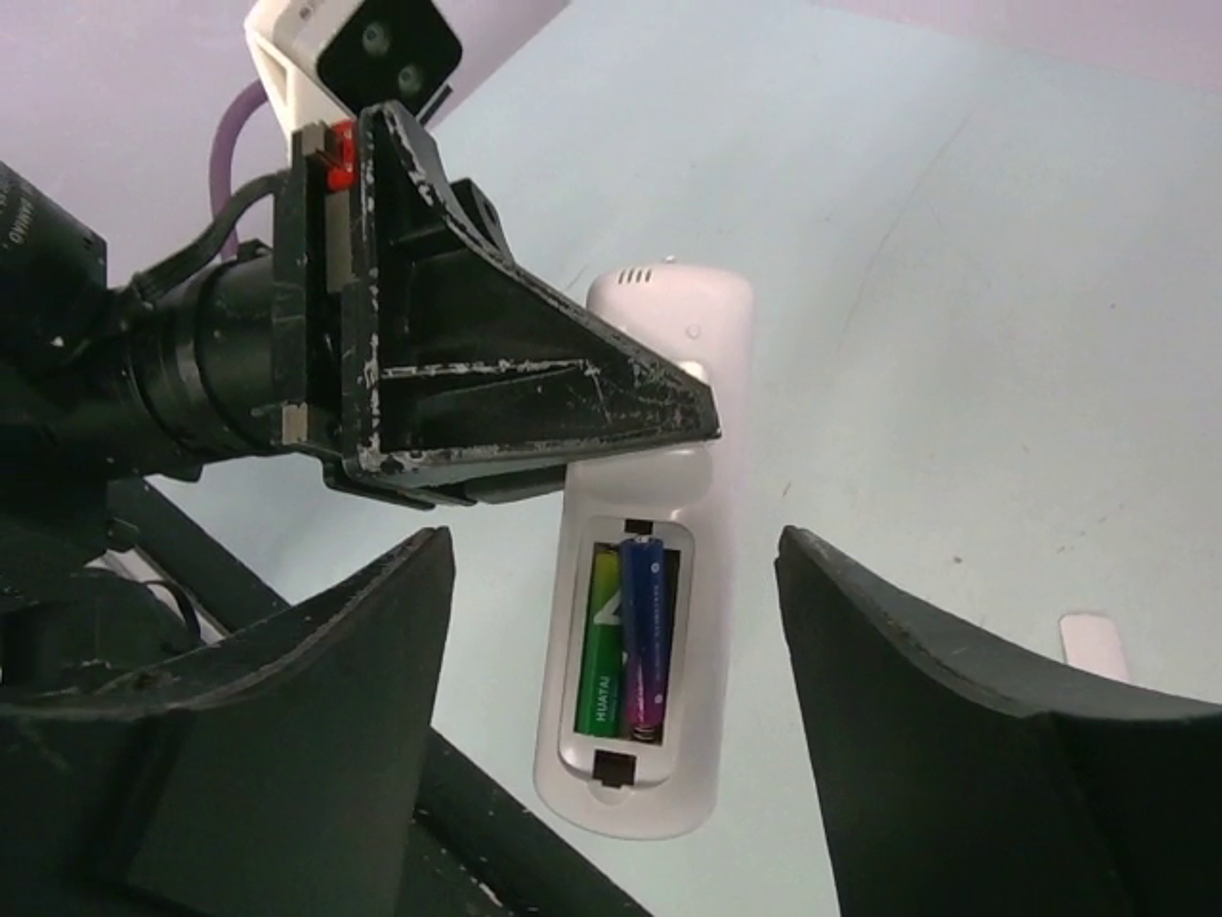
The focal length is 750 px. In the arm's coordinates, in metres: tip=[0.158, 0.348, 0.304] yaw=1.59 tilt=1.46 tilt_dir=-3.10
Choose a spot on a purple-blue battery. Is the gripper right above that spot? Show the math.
Purple-blue battery: pixel (646, 640)
Where the gripper would land: (644, 610)
Error right in the picture ~ -0.001 m
Error up in the picture ~ -0.007 m
Picture right, in the arm's axes = (cos(yaw), sin(yaw)) = (cos(1.59), sin(1.59)) = (-0.019, 1.000)
Picture up, in the arm's axes = (-sin(yaw), cos(yaw)) = (-1.000, -0.019)
Move = error right * picture right + error up * picture up = -0.001 * (-0.019, 1.000) + (-0.007) * (-1.000, -0.019) = (0.007, -0.001) m
Goal = tip + move = (0.158, 0.348) + (0.007, -0.001) = (0.165, 0.347) m
Distance to move = sqrt(0.007**2 + (-0.001)**2) = 0.007 m
Lined up (within 0.02 m)? 0.007 < 0.02, so yes
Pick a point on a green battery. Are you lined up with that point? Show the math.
Green battery: pixel (598, 667)
Where the gripper would land: (644, 610)
Error right in the picture ~ -0.013 m
Error up in the picture ~ -0.011 m
Picture right, in the arm's axes = (cos(yaw), sin(yaw)) = (cos(1.59), sin(1.59)) = (-0.019, 1.000)
Picture up, in the arm's axes = (-sin(yaw), cos(yaw)) = (-1.000, -0.019)
Move = error right * picture right + error up * picture up = -0.013 * (-0.019, 1.000) + (-0.011) * (-1.000, -0.019) = (0.011, -0.013) m
Goal = tip + move = (0.158, 0.348) + (0.011, -0.013) = (0.169, 0.335) m
Distance to move = sqrt(0.011**2 + (-0.013)**2) = 0.017 m
Lined up (within 0.02 m)? 0.017 < 0.02, so yes
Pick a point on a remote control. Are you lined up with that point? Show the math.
Remote control: pixel (650, 503)
Where the gripper would land: (644, 610)
Error right in the picture ~ 0.003 m
Error up in the picture ~ 0.023 m
Picture right, in the arm's axes = (cos(yaw), sin(yaw)) = (cos(1.59), sin(1.59)) = (-0.019, 1.000)
Picture up, in the arm's axes = (-sin(yaw), cos(yaw)) = (-1.000, -0.019)
Move = error right * picture right + error up * picture up = 0.003 * (-0.019, 1.000) + 0.023 * (-1.000, -0.019) = (-0.023, 0.003) m
Goal = tip + move = (0.158, 0.348) + (-0.023, 0.003) = (0.135, 0.351) m
Distance to move = sqrt((-0.023)**2 + 0.003**2) = 0.023 m
Lined up (within 0.02 m)? 0.023 >= 0.02, so no
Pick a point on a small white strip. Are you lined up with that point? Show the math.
Small white strip: pixel (1096, 640)
Where the gripper would land: (644, 610)
Error right in the picture ~ 0.196 m
Error up in the picture ~ 0.063 m, after correcting for the viewing angle (in raw pixels, the point is below the landing spot)
Picture right, in the arm's axes = (cos(yaw), sin(yaw)) = (cos(1.59), sin(1.59)) = (-0.019, 1.000)
Picture up, in the arm's axes = (-sin(yaw), cos(yaw)) = (-1.000, -0.019)
Move = error right * picture right + error up * picture up = 0.196 * (-0.019, 1.000) + 0.063 * (-1.000, -0.019) = (-0.067, 0.195) m
Goal = tip + move = (0.158, 0.348) + (-0.067, 0.195) = (0.091, 0.543) m
Distance to move = sqrt((-0.067)**2 + 0.195**2) = 0.206 m
Lined up (within 0.02 m)? 0.206 >= 0.02, so no
